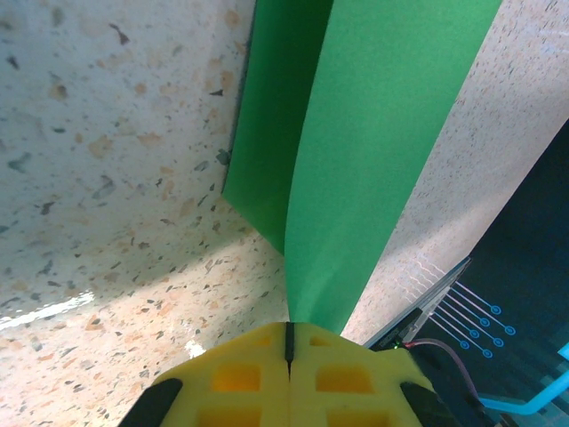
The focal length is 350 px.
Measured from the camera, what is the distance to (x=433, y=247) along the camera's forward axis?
0.33m

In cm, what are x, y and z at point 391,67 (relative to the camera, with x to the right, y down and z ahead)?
(2.8, -3.8, 9.1)

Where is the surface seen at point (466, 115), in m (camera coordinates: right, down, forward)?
(0.096, -0.052, 0.182)

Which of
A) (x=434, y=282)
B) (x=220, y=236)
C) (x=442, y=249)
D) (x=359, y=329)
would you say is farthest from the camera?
(x=434, y=282)

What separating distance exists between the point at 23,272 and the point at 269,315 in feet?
0.35

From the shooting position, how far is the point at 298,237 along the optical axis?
0.10 metres

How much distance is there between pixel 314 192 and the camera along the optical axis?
97 millimetres

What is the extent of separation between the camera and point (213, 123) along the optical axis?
0.246ft

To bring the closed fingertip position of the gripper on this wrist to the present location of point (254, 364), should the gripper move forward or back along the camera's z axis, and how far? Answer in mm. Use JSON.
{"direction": "back", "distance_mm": 24}

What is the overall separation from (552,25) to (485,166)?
116mm

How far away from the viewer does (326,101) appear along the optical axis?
8.1 centimetres

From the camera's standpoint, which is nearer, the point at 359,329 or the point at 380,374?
the point at 380,374

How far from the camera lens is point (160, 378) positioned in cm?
6.3

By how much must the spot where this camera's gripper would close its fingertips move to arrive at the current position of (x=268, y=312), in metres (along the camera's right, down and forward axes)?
(-0.008, 0.010, 0.060)

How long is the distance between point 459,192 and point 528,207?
41.7cm

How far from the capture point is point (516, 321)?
2.089ft

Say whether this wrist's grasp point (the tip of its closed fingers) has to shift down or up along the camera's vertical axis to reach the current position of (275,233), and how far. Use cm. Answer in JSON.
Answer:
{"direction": "up", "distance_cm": 2.8}

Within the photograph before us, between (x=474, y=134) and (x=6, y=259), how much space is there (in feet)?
0.77

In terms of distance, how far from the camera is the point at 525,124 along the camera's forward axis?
0.30 metres

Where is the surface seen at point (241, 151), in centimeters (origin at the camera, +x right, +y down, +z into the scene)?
(-1.0, -1.5, 8.3)

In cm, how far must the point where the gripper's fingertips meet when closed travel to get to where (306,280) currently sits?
2.8

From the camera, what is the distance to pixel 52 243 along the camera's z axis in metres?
0.07

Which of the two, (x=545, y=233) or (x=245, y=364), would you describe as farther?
(x=545, y=233)

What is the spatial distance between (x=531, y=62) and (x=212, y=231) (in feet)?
0.74

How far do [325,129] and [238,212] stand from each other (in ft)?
0.11

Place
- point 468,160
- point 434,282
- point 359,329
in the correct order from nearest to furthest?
point 468,160, point 359,329, point 434,282

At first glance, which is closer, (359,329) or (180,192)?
(180,192)
